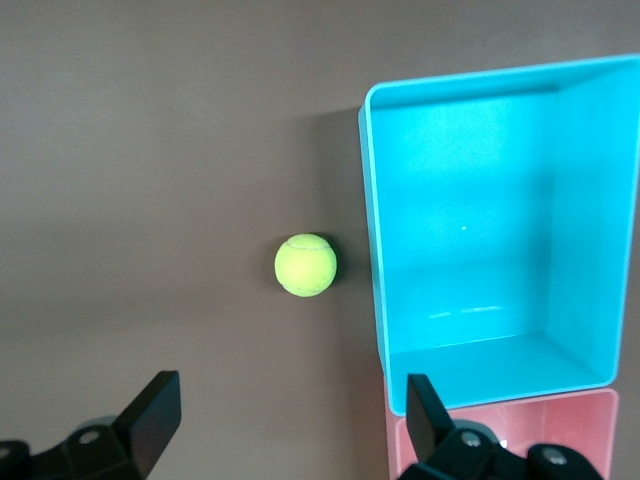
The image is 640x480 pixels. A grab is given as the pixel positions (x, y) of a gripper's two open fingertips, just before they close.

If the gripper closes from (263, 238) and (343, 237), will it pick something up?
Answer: No

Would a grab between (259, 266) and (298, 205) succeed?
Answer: No

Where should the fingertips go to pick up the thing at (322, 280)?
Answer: [[266, 265], [344, 259]]

